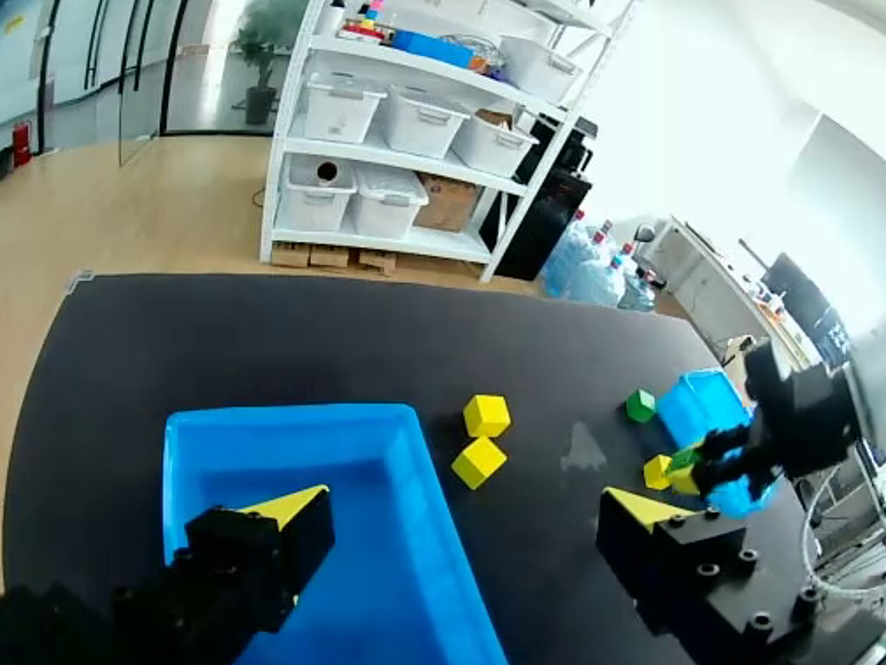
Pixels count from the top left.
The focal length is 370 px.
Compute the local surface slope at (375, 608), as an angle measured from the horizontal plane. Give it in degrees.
0

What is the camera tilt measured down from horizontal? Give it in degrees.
40

